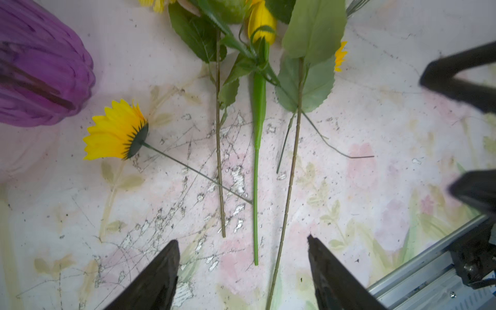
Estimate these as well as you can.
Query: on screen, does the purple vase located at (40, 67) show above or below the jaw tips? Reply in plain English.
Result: In the camera image, the purple vase located at (40, 67) is above the jaw tips.
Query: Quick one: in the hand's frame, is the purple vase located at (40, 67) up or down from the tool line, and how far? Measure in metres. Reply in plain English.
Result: The TCP, moving up or down in the end effector's frame to center on the purple vase located at (40, 67), needs to go 0.081 m up.
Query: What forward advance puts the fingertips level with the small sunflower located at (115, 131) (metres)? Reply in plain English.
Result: Only counting the approach direction, the small sunflower located at (115, 131) is forward of the fingertip plane by 0.091 m.
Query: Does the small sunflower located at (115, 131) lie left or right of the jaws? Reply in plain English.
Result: Relative to the end effector, the small sunflower located at (115, 131) falls on the left.
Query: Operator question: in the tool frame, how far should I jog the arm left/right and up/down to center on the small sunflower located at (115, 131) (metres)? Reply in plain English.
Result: The sideways and vertical offset from the gripper's axis to the small sunflower located at (115, 131) is 0.121 m left and 0.029 m up.
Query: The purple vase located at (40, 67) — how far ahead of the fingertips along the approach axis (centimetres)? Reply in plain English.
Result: Ignoring sideways offset, the purple vase located at (40, 67) is ahead of the fingertips along the gripper's pointing direction by 9.0 cm.
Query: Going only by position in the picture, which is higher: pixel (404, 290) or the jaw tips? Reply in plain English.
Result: In the picture, the jaw tips appear higher than pixel (404, 290).
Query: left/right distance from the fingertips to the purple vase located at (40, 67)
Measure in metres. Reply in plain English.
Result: Laterally, the purple vase located at (40, 67) lies away from the gripper tips by 0.163 m left.
